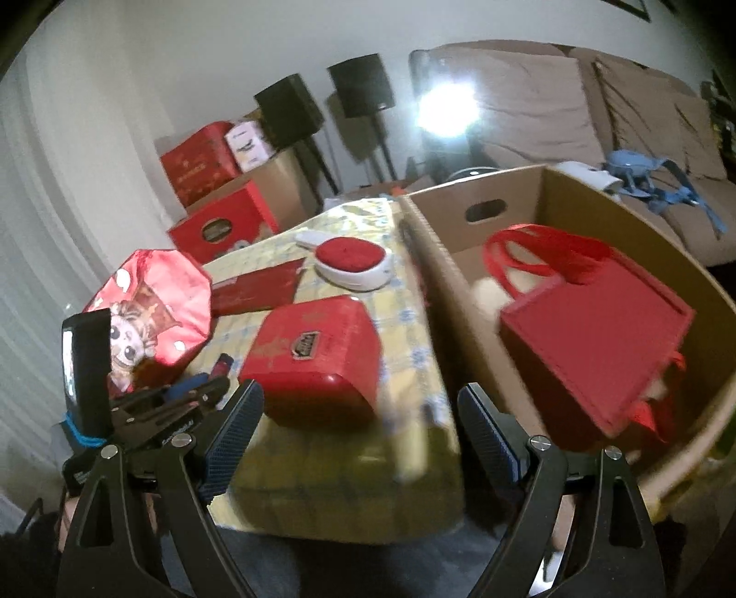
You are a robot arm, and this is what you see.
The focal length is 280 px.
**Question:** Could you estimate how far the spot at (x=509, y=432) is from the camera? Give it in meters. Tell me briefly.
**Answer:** I'd say 0.073 m.

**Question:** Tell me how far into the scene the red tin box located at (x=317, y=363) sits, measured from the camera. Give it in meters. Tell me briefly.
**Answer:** 0.143 m from the camera.

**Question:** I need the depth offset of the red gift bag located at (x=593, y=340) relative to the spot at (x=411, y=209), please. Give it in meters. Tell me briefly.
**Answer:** I'd say -0.194 m.

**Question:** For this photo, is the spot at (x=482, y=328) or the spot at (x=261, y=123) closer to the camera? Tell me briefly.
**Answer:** Should be the spot at (x=482, y=328).

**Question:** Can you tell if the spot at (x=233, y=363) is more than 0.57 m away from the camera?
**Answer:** nope

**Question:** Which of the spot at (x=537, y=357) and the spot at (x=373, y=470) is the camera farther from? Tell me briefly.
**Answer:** Farther: the spot at (x=373, y=470)

